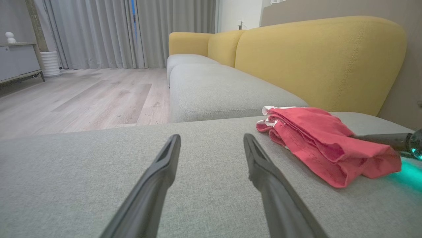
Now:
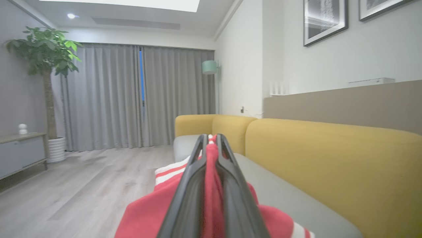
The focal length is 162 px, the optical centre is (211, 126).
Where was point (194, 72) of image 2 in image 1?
out of view
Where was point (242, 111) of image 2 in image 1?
[240, 27]
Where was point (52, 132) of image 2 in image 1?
[42, 44]
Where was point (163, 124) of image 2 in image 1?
[157, 44]
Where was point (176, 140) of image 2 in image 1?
[169, 58]
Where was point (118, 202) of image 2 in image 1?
[113, 103]
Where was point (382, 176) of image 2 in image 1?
[342, 54]
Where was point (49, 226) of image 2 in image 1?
[53, 115]
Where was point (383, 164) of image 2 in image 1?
[346, 42]
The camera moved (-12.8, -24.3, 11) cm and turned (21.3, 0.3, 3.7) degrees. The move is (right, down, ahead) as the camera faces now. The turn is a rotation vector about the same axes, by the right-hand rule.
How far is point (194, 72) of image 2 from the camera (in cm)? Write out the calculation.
Same point in image 1: out of view, so can't triangulate
Depth by eye: about 344.0 cm
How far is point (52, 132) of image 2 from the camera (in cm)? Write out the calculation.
Same point in image 1: (42, 44)
Lens distortion: too large to triangulate
Depth by eye: about 230.8 cm
